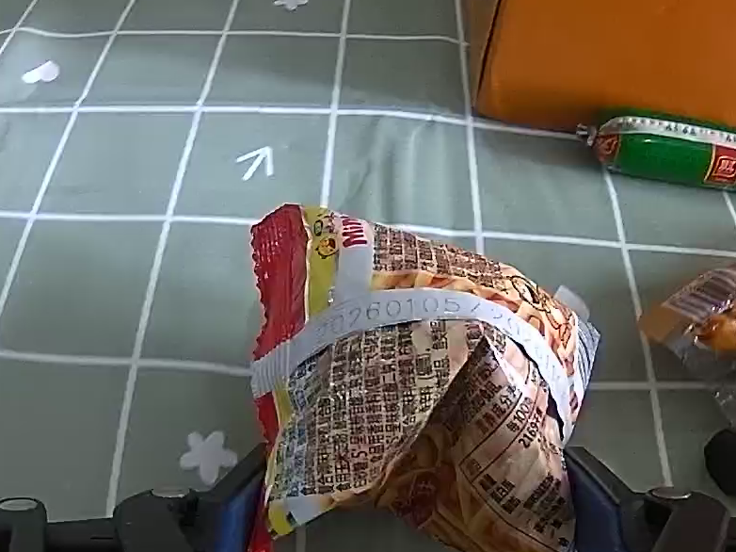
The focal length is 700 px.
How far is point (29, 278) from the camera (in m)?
0.182
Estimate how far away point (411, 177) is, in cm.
22.1
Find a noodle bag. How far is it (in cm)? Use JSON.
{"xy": [417, 413], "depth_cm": 11.9}
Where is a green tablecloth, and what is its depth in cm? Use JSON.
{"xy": [50, 158], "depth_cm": 20.9}
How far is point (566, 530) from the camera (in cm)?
12.2
